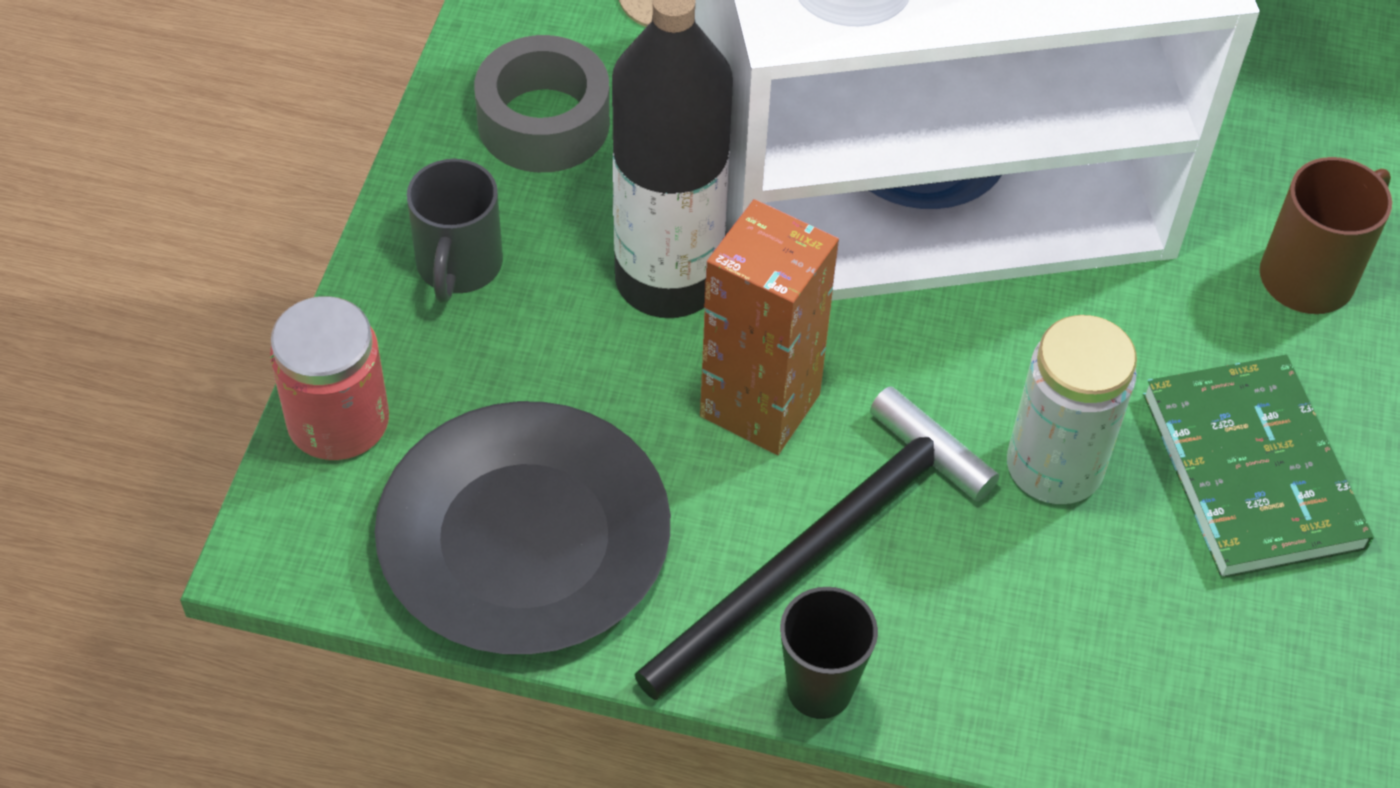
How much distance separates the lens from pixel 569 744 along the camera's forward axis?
2.393 m

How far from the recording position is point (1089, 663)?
5.082 ft

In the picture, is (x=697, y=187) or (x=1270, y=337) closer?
(x=697, y=187)

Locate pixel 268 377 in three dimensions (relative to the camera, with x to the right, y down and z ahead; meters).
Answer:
(-0.538, -0.021, 2.668)

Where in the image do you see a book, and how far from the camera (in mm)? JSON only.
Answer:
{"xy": [1256, 466], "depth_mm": 1626}

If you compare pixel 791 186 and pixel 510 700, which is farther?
pixel 510 700

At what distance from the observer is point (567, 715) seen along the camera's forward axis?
2.414 metres

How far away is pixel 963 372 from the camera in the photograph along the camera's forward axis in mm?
1694

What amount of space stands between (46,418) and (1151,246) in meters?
1.469

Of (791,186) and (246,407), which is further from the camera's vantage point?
(246,407)

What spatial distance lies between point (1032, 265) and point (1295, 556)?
1.048 feet

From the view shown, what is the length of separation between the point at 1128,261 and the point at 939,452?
0.266 metres

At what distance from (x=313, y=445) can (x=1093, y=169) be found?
0.688 meters

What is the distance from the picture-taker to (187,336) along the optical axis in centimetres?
270.0

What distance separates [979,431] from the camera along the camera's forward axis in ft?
5.453

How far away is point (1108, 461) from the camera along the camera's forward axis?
1.605 m

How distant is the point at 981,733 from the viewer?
151.5 cm

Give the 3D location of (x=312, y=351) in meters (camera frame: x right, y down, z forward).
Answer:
(-0.281, -0.031, 1.550)

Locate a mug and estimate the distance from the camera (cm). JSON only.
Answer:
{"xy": [1319, 253], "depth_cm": 167.5}
